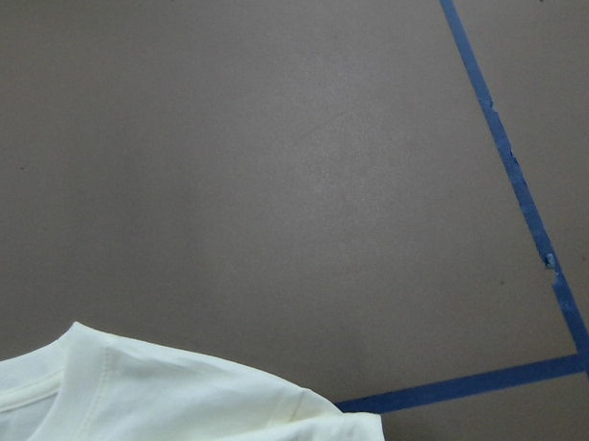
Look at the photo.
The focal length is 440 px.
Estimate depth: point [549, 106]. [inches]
12.3 inches.
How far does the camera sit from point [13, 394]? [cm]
24.8 centimetres or so.
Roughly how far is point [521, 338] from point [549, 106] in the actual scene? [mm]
About 168 millimetres, straight-line.
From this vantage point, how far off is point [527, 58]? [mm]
I'd estimate 328 millimetres.
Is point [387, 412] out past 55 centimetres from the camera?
no
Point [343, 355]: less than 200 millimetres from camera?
no
